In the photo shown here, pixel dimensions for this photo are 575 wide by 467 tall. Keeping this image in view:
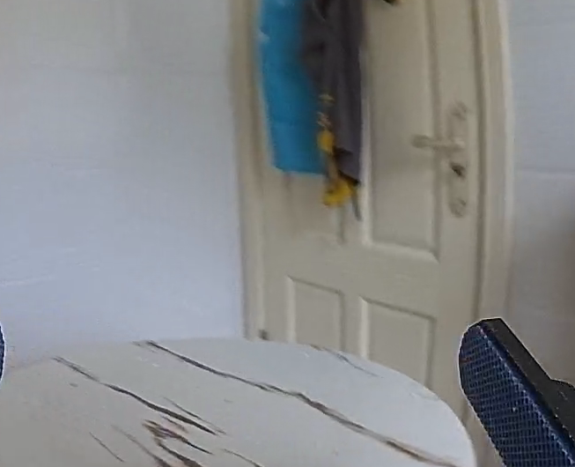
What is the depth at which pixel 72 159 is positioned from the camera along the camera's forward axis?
4.998 ft

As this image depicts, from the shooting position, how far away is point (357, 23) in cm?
136.0

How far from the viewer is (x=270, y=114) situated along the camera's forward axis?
1.610 m

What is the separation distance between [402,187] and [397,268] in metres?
0.208

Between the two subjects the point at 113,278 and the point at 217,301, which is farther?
the point at 217,301

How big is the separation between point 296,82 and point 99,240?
743 mm

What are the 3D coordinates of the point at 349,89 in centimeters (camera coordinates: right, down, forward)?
(15.9, -35.8, 137.3)

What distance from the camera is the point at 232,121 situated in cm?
187.2

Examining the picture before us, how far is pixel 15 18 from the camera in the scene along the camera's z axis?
1.344m

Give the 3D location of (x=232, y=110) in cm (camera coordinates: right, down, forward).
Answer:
(-18.6, -41.5, 186.1)

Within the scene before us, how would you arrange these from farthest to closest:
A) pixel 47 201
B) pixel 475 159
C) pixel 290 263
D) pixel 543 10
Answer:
pixel 290 263, pixel 47 201, pixel 475 159, pixel 543 10

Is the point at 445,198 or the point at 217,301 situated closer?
the point at 445,198

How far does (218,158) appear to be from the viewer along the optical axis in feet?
6.093

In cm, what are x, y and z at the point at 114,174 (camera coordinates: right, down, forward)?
(-51.8, -17.2, 161.5)

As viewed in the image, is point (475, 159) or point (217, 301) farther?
point (217, 301)

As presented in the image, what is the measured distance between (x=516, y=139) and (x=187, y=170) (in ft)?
3.486

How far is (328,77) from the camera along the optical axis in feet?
4.458

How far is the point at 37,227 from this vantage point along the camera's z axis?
1.479 m

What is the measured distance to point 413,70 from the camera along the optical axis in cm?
128.1

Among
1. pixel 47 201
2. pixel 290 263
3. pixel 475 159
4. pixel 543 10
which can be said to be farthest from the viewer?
pixel 290 263

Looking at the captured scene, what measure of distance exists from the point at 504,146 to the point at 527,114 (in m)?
0.085

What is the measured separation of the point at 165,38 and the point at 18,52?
0.482 metres

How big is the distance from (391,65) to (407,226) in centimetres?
40.0
